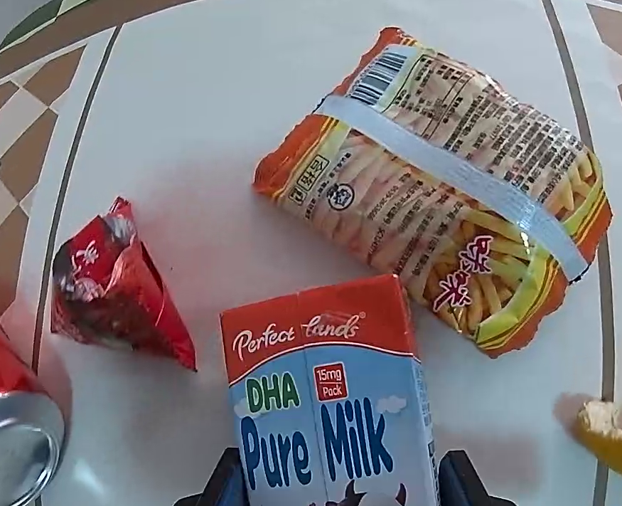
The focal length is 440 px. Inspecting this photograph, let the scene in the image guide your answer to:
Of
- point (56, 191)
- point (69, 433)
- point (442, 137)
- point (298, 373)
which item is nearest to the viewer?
point (298, 373)

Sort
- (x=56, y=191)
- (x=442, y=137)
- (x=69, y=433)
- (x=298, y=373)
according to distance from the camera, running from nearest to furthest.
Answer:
(x=298, y=373) < (x=442, y=137) < (x=69, y=433) < (x=56, y=191)

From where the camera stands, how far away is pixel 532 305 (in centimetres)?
11.0

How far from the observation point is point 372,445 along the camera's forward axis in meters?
0.093

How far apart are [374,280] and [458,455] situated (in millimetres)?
49

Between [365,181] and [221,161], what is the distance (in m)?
0.066

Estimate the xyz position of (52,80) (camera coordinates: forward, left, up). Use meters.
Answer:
(0.223, 0.157, 0.114)

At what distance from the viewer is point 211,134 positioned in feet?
0.580

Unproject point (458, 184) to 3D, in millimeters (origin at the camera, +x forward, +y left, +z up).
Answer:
(121, -42, 21)

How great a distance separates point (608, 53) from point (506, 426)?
171 millimetres

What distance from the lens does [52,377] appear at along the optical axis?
0.161 meters

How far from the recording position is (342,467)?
0.092 metres

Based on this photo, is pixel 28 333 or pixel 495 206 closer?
pixel 495 206

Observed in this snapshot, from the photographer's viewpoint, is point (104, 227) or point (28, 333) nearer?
point (104, 227)

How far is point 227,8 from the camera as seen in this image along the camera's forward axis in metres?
0.203

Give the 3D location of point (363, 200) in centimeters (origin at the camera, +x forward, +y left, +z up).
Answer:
(13.3, -1.6, 1.6)

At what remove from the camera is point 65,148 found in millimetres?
198

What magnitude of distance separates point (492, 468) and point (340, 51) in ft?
0.562

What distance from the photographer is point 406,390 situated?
9.6cm

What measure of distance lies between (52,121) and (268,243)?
0.159 metres

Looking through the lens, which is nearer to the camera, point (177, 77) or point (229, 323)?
point (229, 323)

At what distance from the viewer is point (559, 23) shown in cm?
16.3

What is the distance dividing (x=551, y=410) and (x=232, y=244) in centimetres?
12.3
